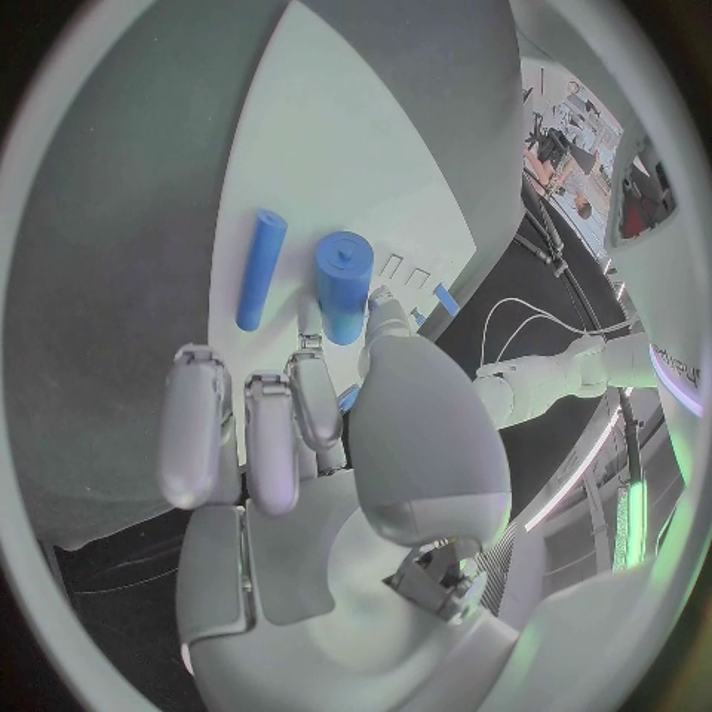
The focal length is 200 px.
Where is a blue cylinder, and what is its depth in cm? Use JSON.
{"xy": [270, 230], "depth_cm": 7.3}
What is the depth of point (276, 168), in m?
0.068
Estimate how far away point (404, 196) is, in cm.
12.4
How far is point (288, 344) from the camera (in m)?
0.160
